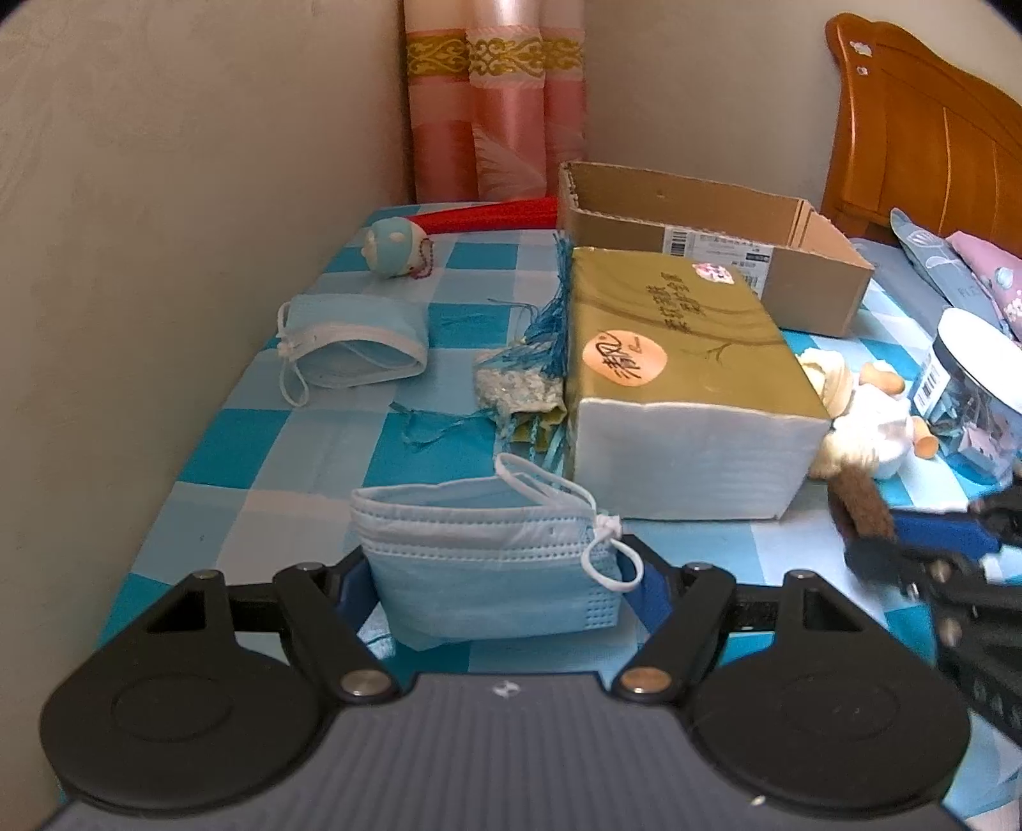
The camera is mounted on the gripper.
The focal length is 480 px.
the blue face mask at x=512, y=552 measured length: 3 in
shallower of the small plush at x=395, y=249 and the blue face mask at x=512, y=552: The blue face mask
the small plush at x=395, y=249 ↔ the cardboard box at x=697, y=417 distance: 10 in
